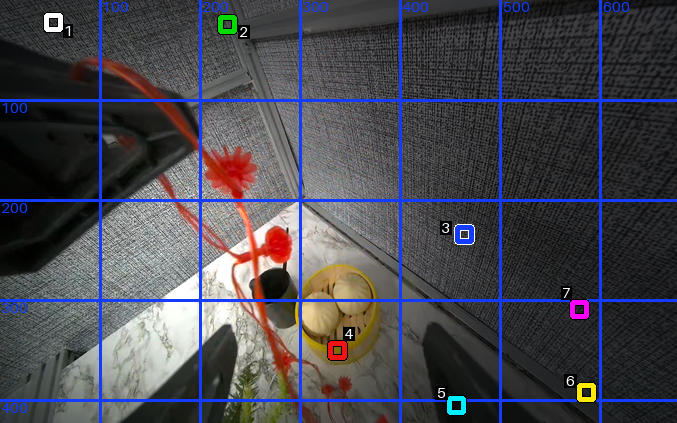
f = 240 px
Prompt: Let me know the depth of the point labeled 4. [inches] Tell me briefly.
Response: The point labeled 4 is at a depth of 16.1 inches.

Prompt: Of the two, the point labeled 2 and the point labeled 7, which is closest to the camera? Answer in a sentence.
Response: Comparing how far the point labeled 2 and the point labeled 7 are from the camera, the nearer is the point labeled 7.

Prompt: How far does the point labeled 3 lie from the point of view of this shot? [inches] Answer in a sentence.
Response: The camera is separated from the point labeled 3 by 14.6 inches.

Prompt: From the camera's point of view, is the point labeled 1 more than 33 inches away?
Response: no

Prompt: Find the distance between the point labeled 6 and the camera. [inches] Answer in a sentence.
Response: The point labeled 6 appears at a camera distance of 13.1 inches.

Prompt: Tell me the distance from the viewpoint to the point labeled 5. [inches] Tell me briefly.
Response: The point labeled 5 sits 3.0 inches from the camera.

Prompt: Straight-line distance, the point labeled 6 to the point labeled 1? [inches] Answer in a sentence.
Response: The distance of the point labeled 6 from the point labeled 1 is about 39.9 inches.

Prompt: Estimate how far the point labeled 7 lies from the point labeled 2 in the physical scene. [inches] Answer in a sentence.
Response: The estimated distance from the point labeled 7 to the point labeled 2 is 32.0 inches.

